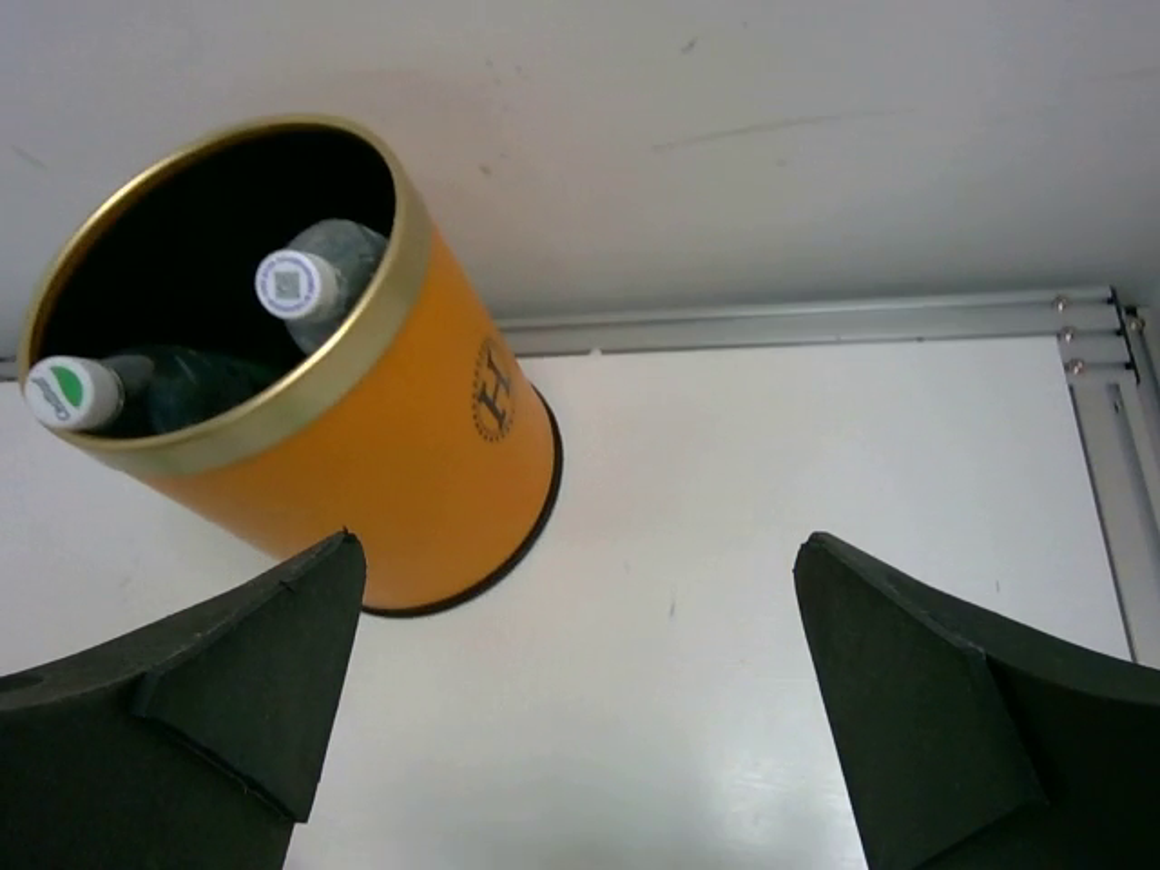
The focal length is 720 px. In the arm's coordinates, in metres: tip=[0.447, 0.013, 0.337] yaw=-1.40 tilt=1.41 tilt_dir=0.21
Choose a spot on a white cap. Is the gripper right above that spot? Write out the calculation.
White cap: at (75, 394)
Going straight down, the gripper lands at: (721, 766)
Gap right in the image: about -0.246 m
Gap up in the image: about 0.124 m
Image right, in the arm's axes = (cos(yaw), sin(yaw)) = (cos(-1.40), sin(-1.40)) = (0.170, -0.985)
Image up, in the arm's axes = (-sin(yaw), cos(yaw)) = (0.985, 0.170)
Move = gap right * image right + gap up * image up = -0.246 * (0.170, -0.985) + 0.124 * (0.985, 0.170) = (0.080, 0.263) m
Target = tip + move = (0.447, 0.013) + (0.080, 0.263) = (0.527, 0.276) m
Length of the move = sqrt(0.080^2 + 0.263^2) = 0.275 m
Lined up (within 0.02 m)? 0.275 >= 0.02, so no
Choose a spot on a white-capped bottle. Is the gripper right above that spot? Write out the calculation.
White-capped bottle: at (312, 281)
Going straight down, the gripper lands at: (721, 766)
Gap right in the image: about -0.133 m
Gap up in the image: about 0.159 m
Image right, in the arm's axes = (cos(yaw), sin(yaw)) = (cos(-1.40), sin(-1.40)) = (0.170, -0.985)
Image up, in the arm's axes = (-sin(yaw), cos(yaw)) = (0.985, 0.170)
Move = gap right * image right + gap up * image up = -0.133 * (0.170, -0.985) + 0.159 * (0.985, 0.170) = (0.134, 0.158) m
Target = tip + move = (0.447, 0.013) + (0.134, 0.158) = (0.581, 0.171) m
Length of the move = sqrt(0.134^2 + 0.158^2) = 0.207 m
Lined up (within 0.02 m)? 0.207 >= 0.02, so no
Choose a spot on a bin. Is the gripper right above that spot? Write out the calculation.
Bin: at (408, 435)
Going straight down, the gripper lands at: (721, 766)
Gap right in the image: about -0.135 m
Gap up in the image: about 0.145 m
Image right, in the arm's axes = (cos(yaw), sin(yaw)) = (cos(-1.40), sin(-1.40)) = (0.170, -0.985)
Image up, in the arm's axes = (-sin(yaw), cos(yaw)) = (0.985, 0.170)
Move = gap right * image right + gap up * image up = -0.135 * (0.170, -0.985) + 0.145 * (0.985, 0.170) = (0.120, 0.158) m
Target = tip + move = (0.447, 0.013) + (0.120, 0.158) = (0.567, 0.171) m
Length of the move = sqrt(0.120^2 + 0.158^2) = 0.198 m
Lined up (within 0.02 m)? 0.198 >= 0.02, so no
